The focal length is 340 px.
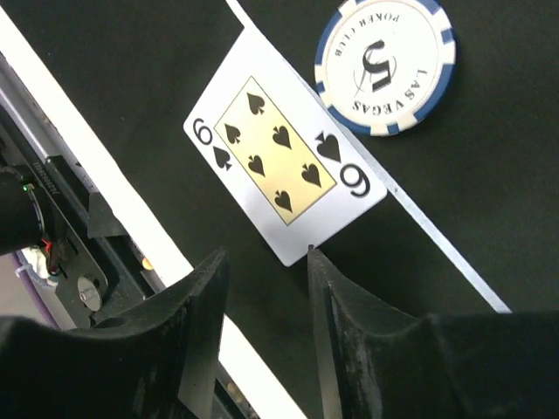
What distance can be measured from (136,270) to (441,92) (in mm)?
233

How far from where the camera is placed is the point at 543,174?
0.100 meters

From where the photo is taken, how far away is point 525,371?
0.031 m

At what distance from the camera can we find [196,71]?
0.159 m

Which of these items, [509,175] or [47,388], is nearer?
[47,388]

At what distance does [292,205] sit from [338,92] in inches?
2.32

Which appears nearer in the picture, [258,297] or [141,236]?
[258,297]

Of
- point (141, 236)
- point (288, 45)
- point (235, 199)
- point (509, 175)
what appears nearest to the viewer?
point (509, 175)

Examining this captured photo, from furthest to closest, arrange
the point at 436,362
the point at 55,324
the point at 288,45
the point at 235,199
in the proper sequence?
1. the point at 55,324
2. the point at 235,199
3. the point at 288,45
4. the point at 436,362

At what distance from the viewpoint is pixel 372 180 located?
0.128m

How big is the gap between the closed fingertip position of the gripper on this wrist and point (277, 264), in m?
0.018

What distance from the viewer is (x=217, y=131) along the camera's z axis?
0.162 meters

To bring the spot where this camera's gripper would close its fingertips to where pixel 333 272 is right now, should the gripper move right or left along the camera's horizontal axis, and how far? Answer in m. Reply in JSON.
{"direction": "right", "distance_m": 0.023}

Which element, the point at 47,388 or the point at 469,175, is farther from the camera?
the point at 469,175

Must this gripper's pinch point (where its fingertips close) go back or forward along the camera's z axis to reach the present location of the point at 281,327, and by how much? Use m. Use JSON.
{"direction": "forward", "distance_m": 0.028}

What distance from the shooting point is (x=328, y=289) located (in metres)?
0.098

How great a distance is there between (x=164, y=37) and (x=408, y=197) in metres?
0.135

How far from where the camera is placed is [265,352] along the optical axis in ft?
0.622

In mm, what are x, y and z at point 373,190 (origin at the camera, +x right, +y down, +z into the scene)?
(35, -8, 129)

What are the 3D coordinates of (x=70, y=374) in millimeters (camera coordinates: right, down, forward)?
(-26, 20, 41)

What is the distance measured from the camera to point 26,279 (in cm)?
34.9

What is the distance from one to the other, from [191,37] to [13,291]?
0.367 metres

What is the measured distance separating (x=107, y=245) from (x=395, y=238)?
0.213 metres

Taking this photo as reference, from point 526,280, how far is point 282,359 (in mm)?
122

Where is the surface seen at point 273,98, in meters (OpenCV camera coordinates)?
(-0.003, -0.046, 0.141)

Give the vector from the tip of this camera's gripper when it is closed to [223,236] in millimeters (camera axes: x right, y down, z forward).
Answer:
(-25, -7, 32)

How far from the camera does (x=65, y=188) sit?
26.5 centimetres
